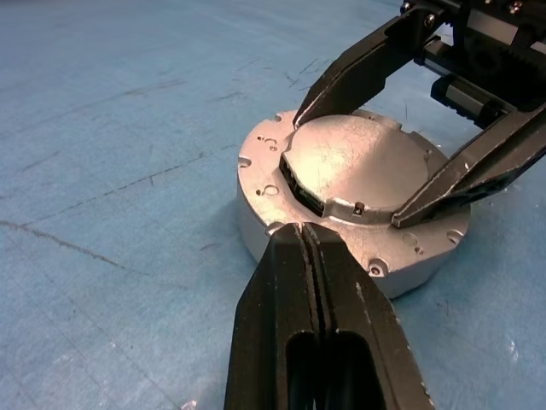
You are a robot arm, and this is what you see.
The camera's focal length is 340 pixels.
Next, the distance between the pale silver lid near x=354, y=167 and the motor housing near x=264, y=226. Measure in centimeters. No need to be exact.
About 4 centimetres.
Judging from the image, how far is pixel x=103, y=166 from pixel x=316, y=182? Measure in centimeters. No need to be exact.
Around 12 centimetres, point to point.
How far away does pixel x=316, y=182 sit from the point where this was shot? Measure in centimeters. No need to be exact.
It's about 12 centimetres away.
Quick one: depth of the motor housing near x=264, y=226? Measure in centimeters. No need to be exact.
12 centimetres or so.
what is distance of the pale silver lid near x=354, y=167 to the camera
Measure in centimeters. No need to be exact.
Roughly 13 centimetres.
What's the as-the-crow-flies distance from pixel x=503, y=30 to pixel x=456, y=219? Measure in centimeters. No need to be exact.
That's roughly 7 centimetres.
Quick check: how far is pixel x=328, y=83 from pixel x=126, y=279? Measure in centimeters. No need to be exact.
Straight line: 11 centimetres.
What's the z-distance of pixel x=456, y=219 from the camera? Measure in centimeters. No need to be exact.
About 13 centimetres.
